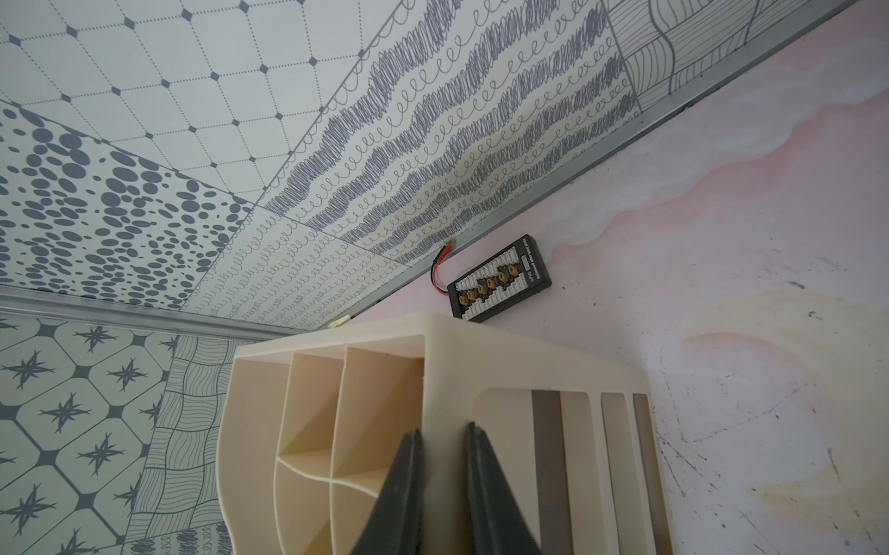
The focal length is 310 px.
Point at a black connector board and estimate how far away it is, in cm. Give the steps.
Location: (510, 276)
Edges: (451, 305), (542, 258)
Apparent size = sqrt((542 - 451)^2 + (305 - 258)^2) = 102 px
True size ≈ 14.2 cm
Distance = focal length * true size / apparent size = 310 * 14.2 / 102 = 43.2 cm
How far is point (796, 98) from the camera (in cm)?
26.7
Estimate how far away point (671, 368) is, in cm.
27.9
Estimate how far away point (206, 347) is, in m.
0.651
